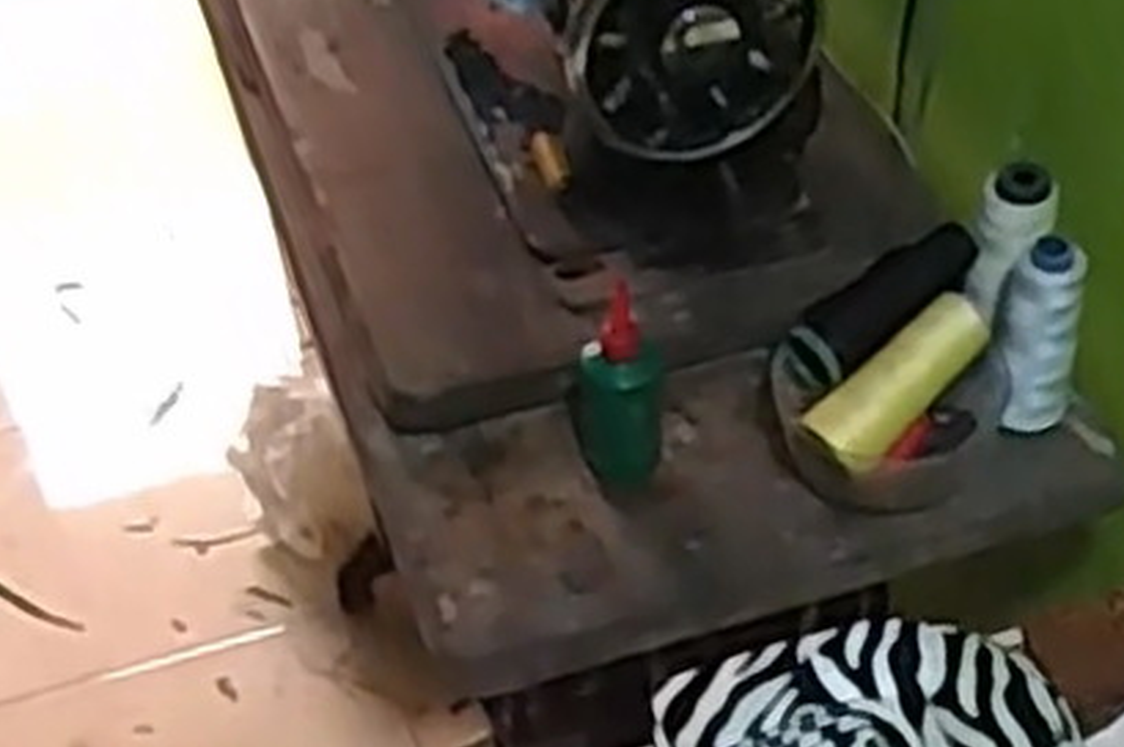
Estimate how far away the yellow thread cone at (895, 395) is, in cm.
90.6
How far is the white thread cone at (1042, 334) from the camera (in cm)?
91.0
